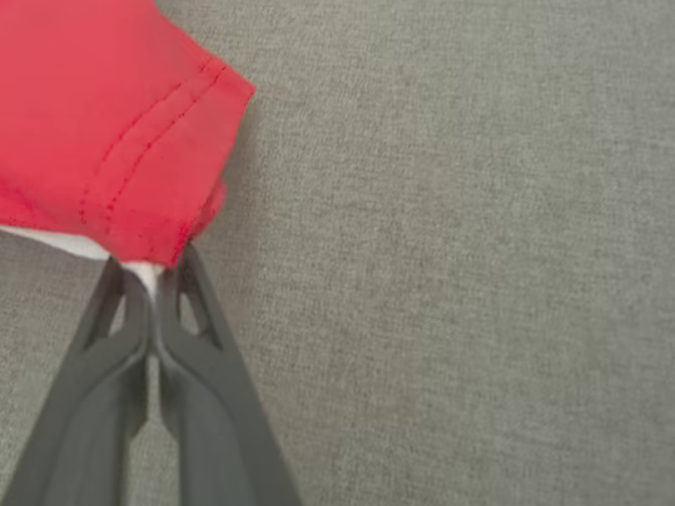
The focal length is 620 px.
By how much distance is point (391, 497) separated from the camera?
0.15 meters

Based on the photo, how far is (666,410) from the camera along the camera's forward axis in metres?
0.17

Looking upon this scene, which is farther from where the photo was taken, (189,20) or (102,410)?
(189,20)

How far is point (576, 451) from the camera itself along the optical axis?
0.529ft

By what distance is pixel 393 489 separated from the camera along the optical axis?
0.15 metres

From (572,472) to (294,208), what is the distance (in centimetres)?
9.2

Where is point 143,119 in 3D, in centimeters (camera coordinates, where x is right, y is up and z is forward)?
(-5.1, 3.5, 15.8)

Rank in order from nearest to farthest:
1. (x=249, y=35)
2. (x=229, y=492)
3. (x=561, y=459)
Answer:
(x=229, y=492) < (x=561, y=459) < (x=249, y=35)

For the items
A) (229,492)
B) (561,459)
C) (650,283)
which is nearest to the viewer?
(229,492)

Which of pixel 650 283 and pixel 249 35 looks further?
pixel 249 35

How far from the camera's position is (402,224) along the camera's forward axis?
0.612ft

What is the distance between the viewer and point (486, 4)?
0.780 ft

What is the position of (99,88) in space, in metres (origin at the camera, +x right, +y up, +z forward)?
(-0.065, 0.046, 0.161)

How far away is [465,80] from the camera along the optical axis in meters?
0.22

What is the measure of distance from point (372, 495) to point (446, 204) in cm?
8.2

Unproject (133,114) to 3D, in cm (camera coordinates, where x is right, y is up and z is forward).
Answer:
(-5.4, 3.7, 15.7)

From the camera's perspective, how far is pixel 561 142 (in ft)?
0.67

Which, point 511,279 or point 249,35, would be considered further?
point 249,35

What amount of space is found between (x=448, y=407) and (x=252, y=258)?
0.204ft

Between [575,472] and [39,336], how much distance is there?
0.14m

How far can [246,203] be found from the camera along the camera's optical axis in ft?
0.61

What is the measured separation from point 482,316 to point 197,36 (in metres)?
0.14

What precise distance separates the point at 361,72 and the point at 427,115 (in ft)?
0.09
